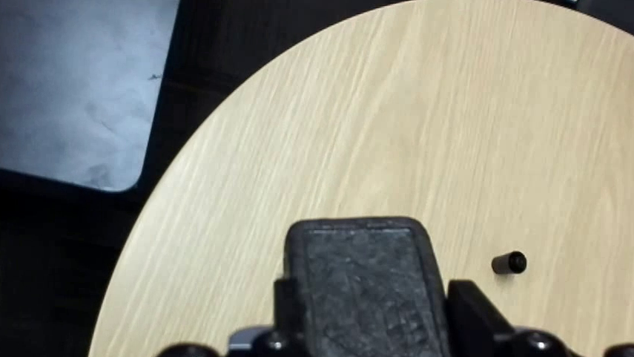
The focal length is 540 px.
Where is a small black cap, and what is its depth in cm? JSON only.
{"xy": [509, 263], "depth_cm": 43.3}
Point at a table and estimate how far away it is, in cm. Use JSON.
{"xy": [572, 133], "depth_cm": 49.7}
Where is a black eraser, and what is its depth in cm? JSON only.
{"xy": [368, 316], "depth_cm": 15.6}
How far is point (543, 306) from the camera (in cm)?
46.3
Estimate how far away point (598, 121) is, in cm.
50.6
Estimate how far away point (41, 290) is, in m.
1.05
